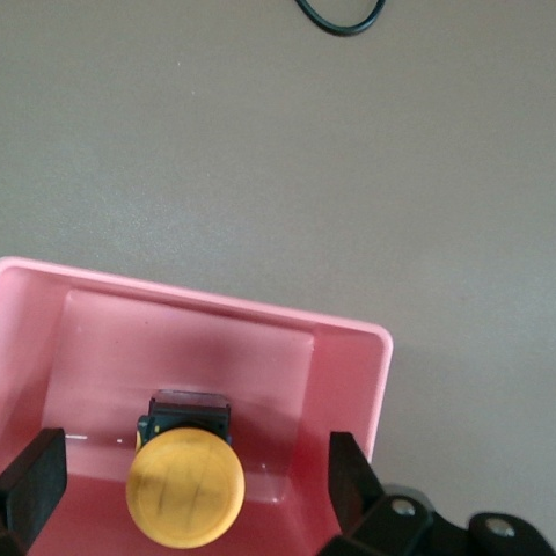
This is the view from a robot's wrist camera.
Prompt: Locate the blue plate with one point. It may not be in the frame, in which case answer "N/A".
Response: N/A

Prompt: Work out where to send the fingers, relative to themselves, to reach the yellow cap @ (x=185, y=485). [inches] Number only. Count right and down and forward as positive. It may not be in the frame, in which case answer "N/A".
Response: -0.2, +0.2, -0.8

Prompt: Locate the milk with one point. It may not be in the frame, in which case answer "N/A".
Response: N/A

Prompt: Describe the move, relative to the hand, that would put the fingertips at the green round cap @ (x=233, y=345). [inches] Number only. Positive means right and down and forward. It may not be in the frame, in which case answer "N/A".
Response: N/A

